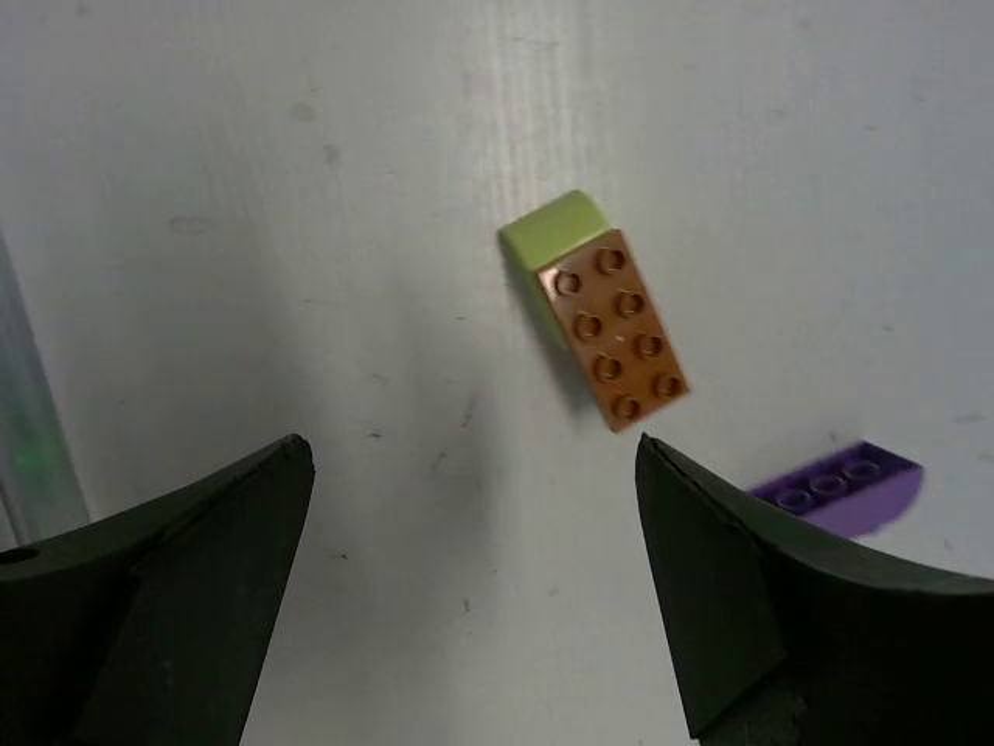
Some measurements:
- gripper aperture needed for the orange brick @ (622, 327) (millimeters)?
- 31 millimeters.
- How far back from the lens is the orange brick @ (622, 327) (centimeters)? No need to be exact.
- 21 centimeters.
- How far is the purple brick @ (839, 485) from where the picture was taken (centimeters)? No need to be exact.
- 25 centimeters.
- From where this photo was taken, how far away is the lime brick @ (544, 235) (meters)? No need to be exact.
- 0.21 meters.
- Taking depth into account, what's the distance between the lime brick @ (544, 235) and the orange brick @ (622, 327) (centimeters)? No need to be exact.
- 4 centimeters.
